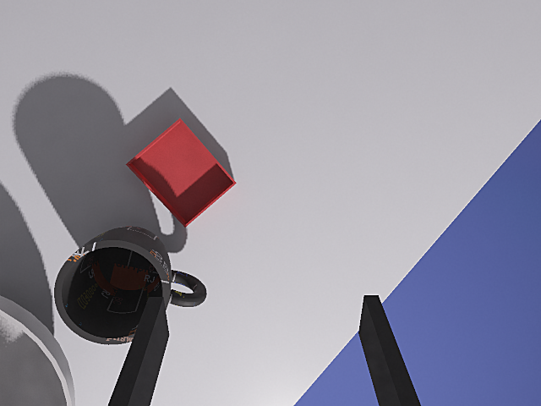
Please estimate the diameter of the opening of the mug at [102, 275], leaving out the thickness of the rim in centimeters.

6.3

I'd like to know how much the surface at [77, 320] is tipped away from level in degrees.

88

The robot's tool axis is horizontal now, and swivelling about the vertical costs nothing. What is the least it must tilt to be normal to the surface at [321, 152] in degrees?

90

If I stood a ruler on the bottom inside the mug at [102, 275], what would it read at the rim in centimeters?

7.1

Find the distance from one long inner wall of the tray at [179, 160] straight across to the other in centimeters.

5.1

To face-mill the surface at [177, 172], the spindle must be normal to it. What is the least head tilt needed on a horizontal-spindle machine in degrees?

90

